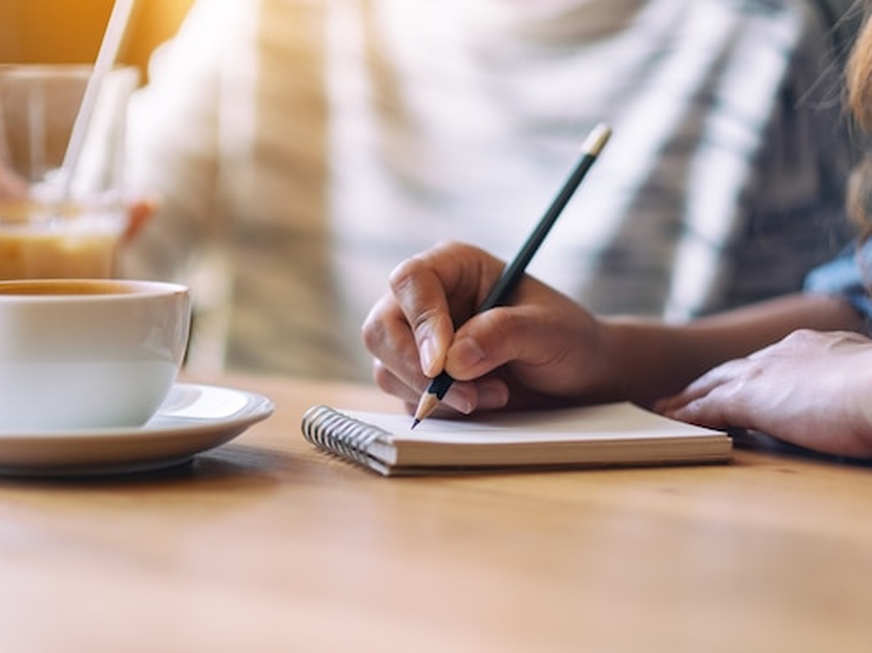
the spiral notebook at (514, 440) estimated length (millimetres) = 156
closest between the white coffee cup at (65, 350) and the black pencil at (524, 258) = white coffee cup
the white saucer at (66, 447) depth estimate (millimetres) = 729
